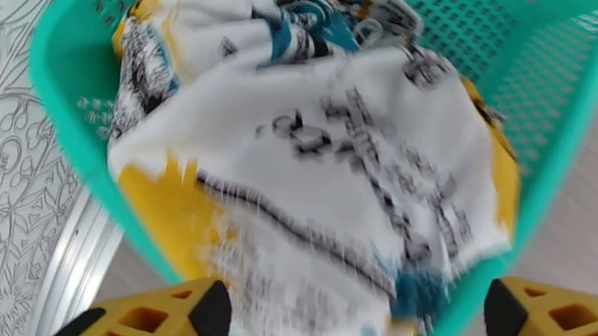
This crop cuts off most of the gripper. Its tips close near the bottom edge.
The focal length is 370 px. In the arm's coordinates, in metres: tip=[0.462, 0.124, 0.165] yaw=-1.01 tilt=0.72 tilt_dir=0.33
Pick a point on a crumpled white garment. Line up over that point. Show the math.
Crumpled white garment: at (334, 157)
Going straight down, the gripper lands at: (332, 288)
Gap right in the image: about 0.003 m
Gap up in the image: about 0.048 m
Image right, in the arm's axes = (cos(yaw), sin(yaw)) = (cos(-1.01), sin(-1.01)) = (0.532, -0.847)
Image up, in the arm's axes = (-sin(yaw), cos(yaw)) = (0.847, 0.532)
Move = gap right * image right + gap up * image up = 0.003 * (0.532, -0.847) + 0.048 * (0.847, 0.532) = (0.042, 0.023) m
Target = tip + move = (0.462, 0.124) + (0.042, 0.023) = (0.504, 0.147) m
Length of the move = sqrt(0.042^2 + 0.023^2) = 0.048 m
Lined up already (within 0.02 m)? 0.048 >= 0.02, so no
